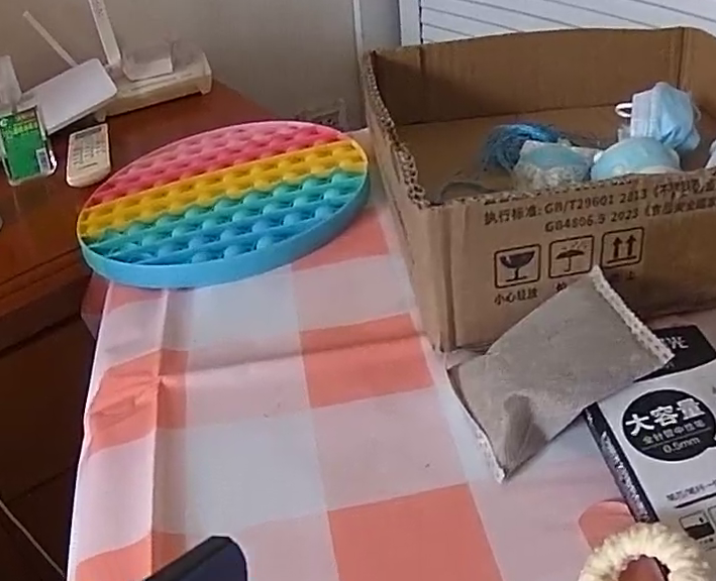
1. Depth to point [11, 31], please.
33.3 in.
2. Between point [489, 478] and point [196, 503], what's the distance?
4.6 in.
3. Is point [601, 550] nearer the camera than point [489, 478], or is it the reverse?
Point [601, 550].
